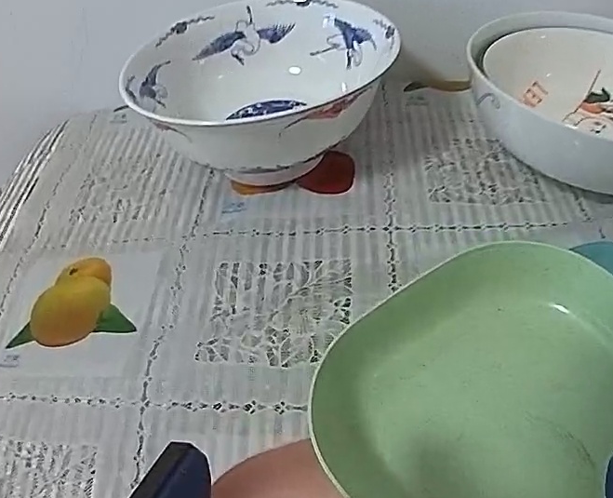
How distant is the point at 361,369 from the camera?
0.210 meters

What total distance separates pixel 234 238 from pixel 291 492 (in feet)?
0.548

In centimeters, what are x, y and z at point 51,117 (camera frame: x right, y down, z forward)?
(-24.4, -12.5, 49.3)

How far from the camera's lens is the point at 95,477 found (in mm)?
242

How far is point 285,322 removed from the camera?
0.952ft

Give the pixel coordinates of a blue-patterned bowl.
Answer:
[259, 87]

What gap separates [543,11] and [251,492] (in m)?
0.401

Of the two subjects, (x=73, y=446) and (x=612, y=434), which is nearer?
(x=612, y=434)

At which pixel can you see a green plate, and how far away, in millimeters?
(512, 432), 198 millimeters

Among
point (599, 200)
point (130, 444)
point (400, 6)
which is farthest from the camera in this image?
point (400, 6)

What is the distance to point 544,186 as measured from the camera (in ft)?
1.142

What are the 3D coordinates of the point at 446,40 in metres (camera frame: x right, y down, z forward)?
(0.107, -0.171, 0.432)

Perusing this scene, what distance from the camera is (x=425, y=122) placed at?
0.414 metres

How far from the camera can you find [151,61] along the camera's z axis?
37.5 centimetres

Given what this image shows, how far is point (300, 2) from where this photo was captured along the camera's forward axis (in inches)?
15.90

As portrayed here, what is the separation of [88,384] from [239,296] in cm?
9.5

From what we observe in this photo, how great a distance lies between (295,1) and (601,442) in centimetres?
36.1

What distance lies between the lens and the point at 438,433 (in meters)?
0.203

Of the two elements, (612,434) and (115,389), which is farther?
(115,389)
